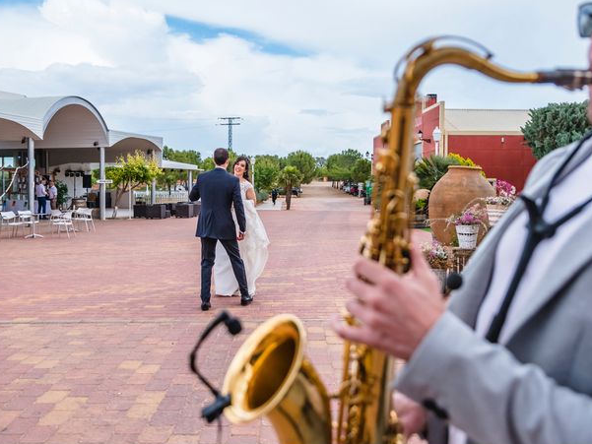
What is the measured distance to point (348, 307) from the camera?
1.06 m

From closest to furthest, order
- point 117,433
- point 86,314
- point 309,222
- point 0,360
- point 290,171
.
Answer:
point 117,433
point 0,360
point 86,314
point 309,222
point 290,171

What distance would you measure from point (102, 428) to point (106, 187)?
141 feet

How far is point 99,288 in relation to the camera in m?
8.86

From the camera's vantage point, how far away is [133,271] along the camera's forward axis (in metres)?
10.7

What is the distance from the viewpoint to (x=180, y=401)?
14.1 ft

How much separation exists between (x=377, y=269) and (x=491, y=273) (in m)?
0.49

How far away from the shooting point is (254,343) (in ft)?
4.93

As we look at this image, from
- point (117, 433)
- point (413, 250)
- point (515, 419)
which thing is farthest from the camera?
point (117, 433)

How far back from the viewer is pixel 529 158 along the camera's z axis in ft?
105

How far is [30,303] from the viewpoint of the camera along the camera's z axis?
307 inches

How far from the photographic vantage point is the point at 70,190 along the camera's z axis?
38198 mm

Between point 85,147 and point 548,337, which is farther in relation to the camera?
point 85,147

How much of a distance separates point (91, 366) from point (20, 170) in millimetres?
26156

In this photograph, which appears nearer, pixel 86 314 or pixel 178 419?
pixel 178 419

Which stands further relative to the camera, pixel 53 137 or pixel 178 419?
pixel 53 137

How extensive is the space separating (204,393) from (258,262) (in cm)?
361

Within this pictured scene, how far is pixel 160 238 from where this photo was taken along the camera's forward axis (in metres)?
17.3

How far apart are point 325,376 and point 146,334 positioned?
92.7 inches

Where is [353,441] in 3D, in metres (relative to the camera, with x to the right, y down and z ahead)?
(0.15, 0.56, 1.42)

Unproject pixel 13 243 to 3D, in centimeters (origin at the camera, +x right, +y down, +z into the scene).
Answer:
(-799, 61, 1579)

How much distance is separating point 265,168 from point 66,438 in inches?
1755

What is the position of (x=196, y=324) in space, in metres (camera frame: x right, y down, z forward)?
(-1.16, 1.20, 6.50)
